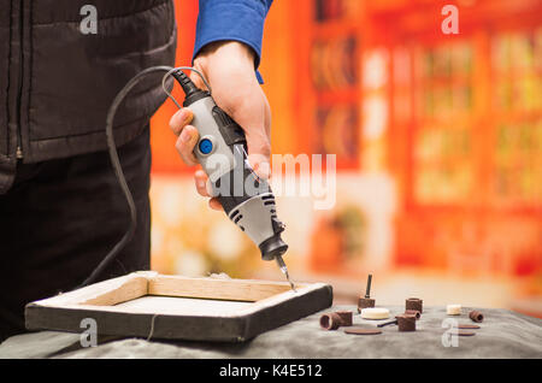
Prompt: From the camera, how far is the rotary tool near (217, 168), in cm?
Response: ~94.2 cm

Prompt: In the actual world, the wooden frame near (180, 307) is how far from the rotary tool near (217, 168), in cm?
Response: ~15.1 cm

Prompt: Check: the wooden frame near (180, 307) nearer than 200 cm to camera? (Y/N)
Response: Y

